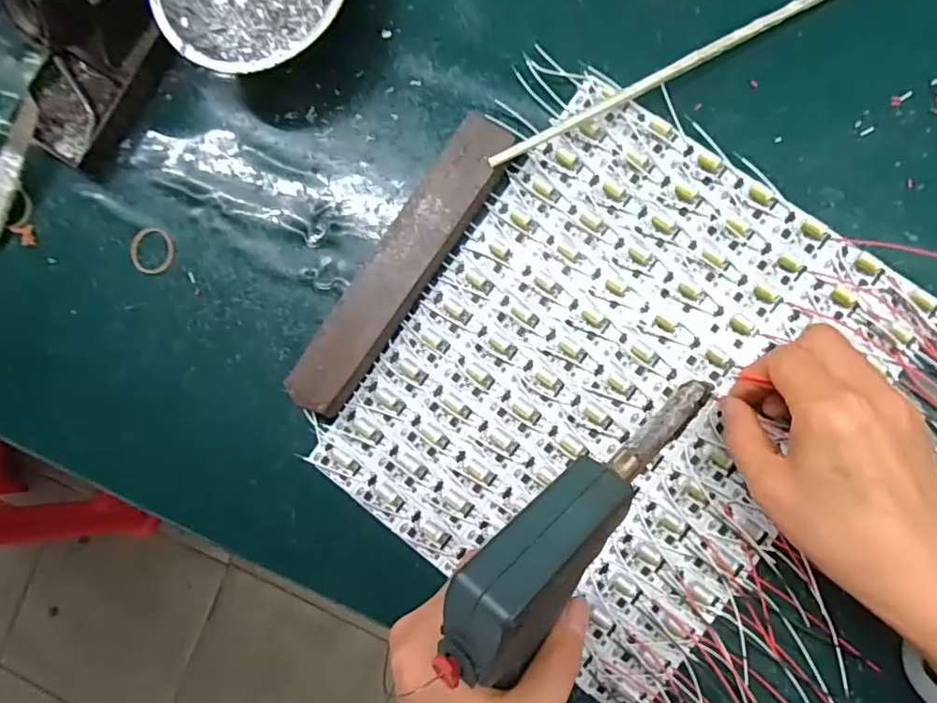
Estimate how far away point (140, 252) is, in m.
0.36
